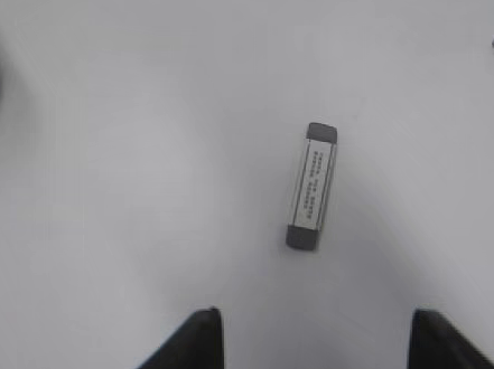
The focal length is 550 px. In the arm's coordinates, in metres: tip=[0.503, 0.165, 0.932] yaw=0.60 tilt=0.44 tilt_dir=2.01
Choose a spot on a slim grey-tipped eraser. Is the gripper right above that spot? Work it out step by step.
Slim grey-tipped eraser: pixel (322, 138)
Going straight down, the gripper lands at: (286, 284)
Gap right in the image ≈ 0.017 m
Gap up in the image ≈ 0.074 m
Image right, in the arm's axes = (cos(yaw), sin(yaw)) = (cos(0.60), sin(0.60)) = (0.825, 0.565)
Image up, in the arm's axes = (-sin(yaw), cos(yaw)) = (-0.565, 0.825)
Move = gap right · image right + gap up · image up = 0.017 · (0.825, 0.565) + 0.074 · (-0.565, 0.825) = (-0.028, 0.071) m
Target = tip + move = (0.503, 0.165) + (-0.028, 0.071) = (0.475, 0.236) m
Distance to move = √((-0.028)² + 0.071²) = 0.076 m
Lined up (within 0.02 m)? 0.076 ≥ 0.02, so no
